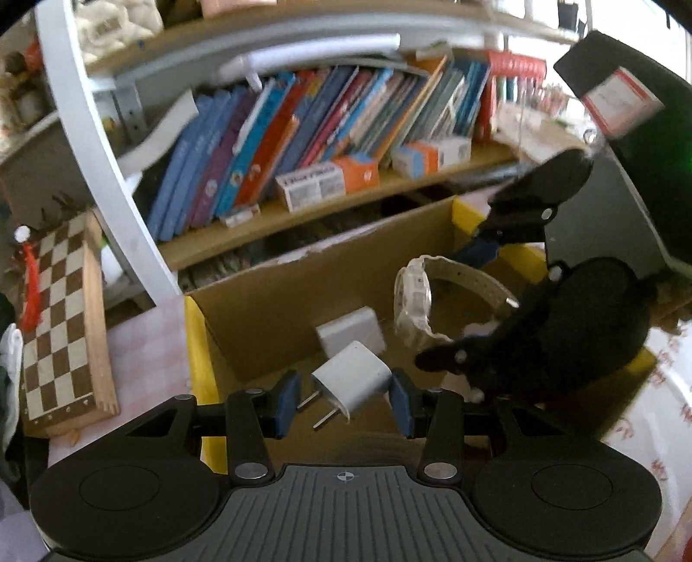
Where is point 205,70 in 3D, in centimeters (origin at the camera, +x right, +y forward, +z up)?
(-25.7, 43.5, 41.3)

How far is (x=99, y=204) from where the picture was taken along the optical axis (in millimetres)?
283

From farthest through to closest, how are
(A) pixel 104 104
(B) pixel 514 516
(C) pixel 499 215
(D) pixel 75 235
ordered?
(A) pixel 104 104 → (D) pixel 75 235 → (C) pixel 499 215 → (B) pixel 514 516

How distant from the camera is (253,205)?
0.45 metres

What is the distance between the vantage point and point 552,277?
12.0 centimetres

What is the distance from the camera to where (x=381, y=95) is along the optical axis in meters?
0.44

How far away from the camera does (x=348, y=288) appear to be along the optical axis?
27.0 centimetres

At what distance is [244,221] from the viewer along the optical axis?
1.445 feet

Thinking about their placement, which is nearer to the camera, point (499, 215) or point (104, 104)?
point (499, 215)

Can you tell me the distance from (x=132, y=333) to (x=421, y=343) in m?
0.38

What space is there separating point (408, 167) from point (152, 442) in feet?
1.63

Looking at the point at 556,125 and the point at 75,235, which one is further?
the point at 556,125

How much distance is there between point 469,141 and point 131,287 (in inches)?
24.62

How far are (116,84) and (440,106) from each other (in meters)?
0.53

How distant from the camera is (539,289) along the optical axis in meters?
0.12

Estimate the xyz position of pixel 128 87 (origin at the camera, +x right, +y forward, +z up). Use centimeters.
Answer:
(-40.1, 39.3, 38.6)

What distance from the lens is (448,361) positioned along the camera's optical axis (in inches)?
6.46

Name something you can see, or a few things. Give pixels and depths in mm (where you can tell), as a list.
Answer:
- folded chessboard [60,316]
- open yellow cardboard box [197,346]: 183 mm
- white block [350,331]: 271 mm
- watch [412,303]: 179 mm
- white plug adapter [352,381]: 137 mm
